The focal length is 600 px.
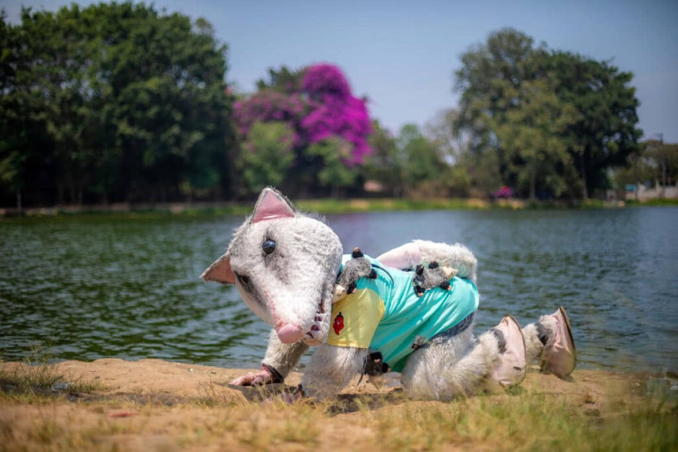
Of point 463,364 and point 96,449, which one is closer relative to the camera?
point 96,449

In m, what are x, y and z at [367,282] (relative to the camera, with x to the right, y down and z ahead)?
(0.19, 0.38, 4.01)

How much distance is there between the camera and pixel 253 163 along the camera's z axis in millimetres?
38094

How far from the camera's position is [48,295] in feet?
29.2

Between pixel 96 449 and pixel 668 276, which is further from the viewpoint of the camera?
pixel 668 276

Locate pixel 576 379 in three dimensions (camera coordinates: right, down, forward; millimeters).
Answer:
(1942, 1257, 4930)

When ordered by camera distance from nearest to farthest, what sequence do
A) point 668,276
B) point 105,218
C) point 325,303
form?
point 325,303, point 668,276, point 105,218

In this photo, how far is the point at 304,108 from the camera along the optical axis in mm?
41938

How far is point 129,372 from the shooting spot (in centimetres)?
521

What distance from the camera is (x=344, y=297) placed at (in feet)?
13.0

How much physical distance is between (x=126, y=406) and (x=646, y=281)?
239 inches

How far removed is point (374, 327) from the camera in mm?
3936

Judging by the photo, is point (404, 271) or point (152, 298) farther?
point (152, 298)

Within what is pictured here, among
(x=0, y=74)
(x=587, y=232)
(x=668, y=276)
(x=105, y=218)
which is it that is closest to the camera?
(x=668, y=276)

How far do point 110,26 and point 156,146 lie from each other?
686cm

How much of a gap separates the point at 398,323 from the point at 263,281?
99 cm

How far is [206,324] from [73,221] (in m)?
20.0

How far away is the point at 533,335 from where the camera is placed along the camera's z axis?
4602mm

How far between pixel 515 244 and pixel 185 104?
24986 millimetres

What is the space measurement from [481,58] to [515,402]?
99.3 feet

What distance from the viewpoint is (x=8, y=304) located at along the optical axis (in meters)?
8.12

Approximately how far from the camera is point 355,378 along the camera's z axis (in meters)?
5.32

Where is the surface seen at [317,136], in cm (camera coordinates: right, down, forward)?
(-147, -609, 4103)
